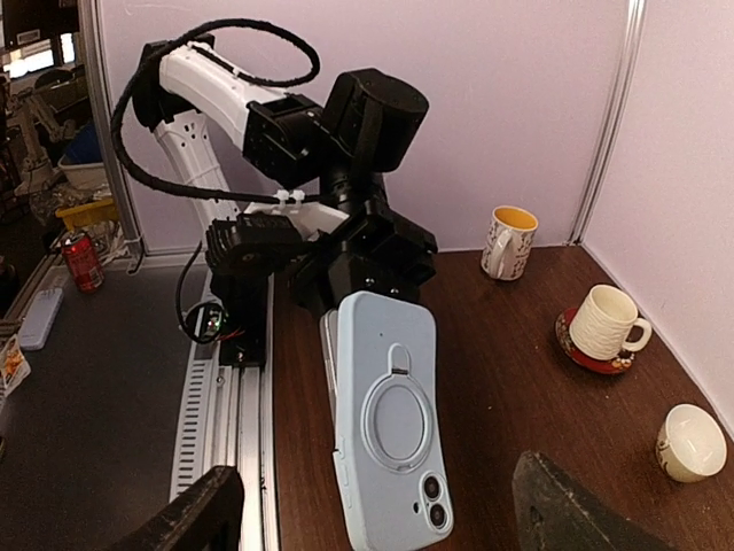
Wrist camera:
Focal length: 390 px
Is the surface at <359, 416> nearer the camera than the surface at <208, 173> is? Yes
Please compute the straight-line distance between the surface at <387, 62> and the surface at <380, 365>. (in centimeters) 55.8 cm
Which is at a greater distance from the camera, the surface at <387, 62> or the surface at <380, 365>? The surface at <387, 62>
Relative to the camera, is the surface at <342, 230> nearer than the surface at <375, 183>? Yes
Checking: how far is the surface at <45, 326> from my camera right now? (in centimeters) 51.4 cm
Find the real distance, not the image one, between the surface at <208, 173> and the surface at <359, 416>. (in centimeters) 39.2 cm
